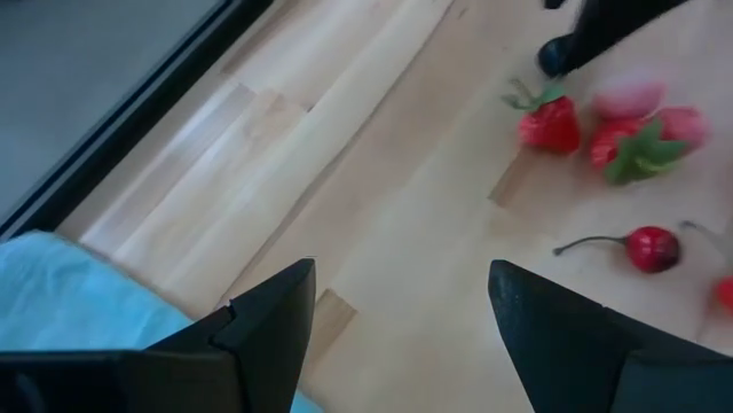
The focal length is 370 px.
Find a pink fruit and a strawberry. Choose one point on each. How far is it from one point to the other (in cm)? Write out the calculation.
Pink fruit: at (630, 95), depth ≈ 19.8 cm
Strawberry: at (548, 124), depth ≈ 20.1 cm
Gap across the image ≈ 4.6 cm
Depth gap = 20.1 - 19.8 = 0.3 cm
Total distance = √(gap across the image² + depth gap²) = √(4.6² + 0.3²) = 4.6 cm
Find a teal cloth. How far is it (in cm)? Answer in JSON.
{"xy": [75, 308], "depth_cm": 22.7}
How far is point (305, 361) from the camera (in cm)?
20.2
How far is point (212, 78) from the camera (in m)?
0.284
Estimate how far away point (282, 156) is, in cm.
24.9
